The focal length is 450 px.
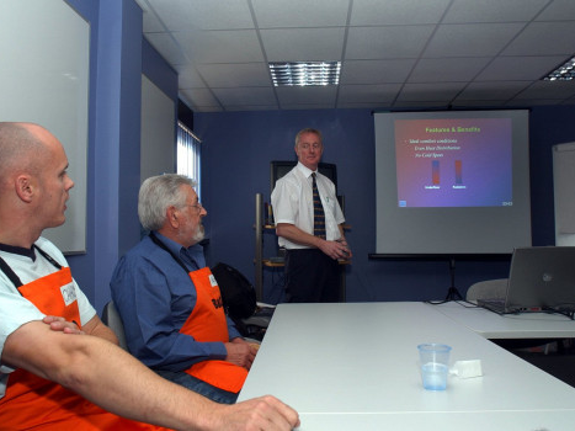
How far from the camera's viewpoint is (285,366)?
1.28 m

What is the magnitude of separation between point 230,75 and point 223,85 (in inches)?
11.3

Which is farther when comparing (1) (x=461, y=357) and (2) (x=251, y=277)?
(2) (x=251, y=277)

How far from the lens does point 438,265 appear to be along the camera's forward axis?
17.5 ft

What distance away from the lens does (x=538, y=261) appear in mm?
1988

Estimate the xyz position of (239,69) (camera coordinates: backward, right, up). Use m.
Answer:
(-4.24, -0.45, 1.38)

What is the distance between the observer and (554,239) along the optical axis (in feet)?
17.4

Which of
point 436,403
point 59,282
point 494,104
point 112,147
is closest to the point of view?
point 436,403

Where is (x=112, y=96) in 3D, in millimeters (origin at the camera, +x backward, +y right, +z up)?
(-2854, -1107, 752)

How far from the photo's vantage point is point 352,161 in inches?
216

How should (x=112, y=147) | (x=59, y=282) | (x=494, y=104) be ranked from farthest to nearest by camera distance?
(x=494, y=104), (x=112, y=147), (x=59, y=282)

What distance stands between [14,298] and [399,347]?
109 centimetres

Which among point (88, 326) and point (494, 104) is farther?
point (494, 104)

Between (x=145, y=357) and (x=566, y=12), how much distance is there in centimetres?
354

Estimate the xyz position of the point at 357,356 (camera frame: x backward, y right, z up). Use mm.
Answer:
(-1368, 215, -432)

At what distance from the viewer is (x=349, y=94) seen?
194 inches

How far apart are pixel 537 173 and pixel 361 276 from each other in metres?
2.46

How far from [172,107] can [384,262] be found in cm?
298

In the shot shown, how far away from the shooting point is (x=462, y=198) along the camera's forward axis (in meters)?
4.83

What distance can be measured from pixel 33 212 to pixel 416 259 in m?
4.42

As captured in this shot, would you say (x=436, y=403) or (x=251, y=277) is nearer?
(x=436, y=403)

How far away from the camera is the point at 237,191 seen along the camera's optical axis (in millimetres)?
5551

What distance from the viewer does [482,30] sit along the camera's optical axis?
11.3 ft
